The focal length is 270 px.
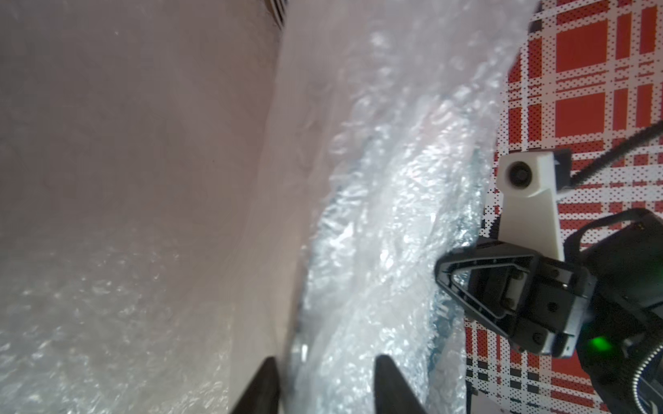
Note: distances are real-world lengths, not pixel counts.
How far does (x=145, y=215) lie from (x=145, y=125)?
5.2 cm

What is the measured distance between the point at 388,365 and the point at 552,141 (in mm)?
664

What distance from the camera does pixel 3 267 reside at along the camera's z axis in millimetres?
114

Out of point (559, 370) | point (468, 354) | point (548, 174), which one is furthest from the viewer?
point (468, 354)

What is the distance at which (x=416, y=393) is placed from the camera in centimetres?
17.3

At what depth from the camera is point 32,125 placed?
12.5cm

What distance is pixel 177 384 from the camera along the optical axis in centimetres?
17.7

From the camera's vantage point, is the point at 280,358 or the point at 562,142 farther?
the point at 562,142

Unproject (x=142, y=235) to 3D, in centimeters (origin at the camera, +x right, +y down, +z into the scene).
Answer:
(-11.6, 1.7, 16.3)

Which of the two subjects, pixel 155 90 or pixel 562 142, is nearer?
pixel 155 90

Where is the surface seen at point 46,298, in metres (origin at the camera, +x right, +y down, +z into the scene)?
(-0.137, 0.041, 0.125)

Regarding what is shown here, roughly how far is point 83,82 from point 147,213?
71 millimetres

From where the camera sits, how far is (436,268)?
0.622ft

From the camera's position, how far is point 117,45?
0.515 feet

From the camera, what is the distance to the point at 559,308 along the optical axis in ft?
0.632

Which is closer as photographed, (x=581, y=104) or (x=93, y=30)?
(x=93, y=30)

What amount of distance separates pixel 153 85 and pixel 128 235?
9.0cm

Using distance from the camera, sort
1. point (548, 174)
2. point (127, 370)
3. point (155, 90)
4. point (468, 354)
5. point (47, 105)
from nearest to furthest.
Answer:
point (47, 105) < point (127, 370) < point (155, 90) < point (548, 174) < point (468, 354)

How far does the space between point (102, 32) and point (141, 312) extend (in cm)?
15.1

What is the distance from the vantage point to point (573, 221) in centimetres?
56.1

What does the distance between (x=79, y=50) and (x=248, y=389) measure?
178mm

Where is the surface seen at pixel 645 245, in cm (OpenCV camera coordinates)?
(22.8, 2.7, 20.3)

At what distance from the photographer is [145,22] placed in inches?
6.75
